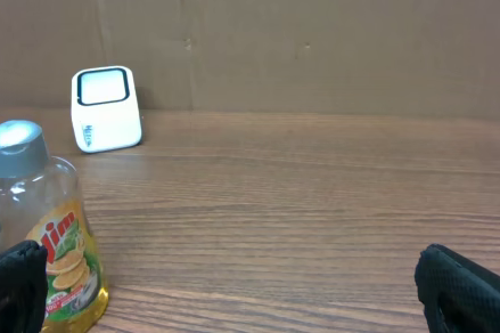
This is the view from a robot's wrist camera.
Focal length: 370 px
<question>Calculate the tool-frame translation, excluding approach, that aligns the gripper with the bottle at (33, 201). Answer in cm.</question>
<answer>left 12.9, down 6.5</answer>
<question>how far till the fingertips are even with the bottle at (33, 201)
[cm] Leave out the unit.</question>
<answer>11.4</answer>
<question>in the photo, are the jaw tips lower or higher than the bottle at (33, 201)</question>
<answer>lower</answer>
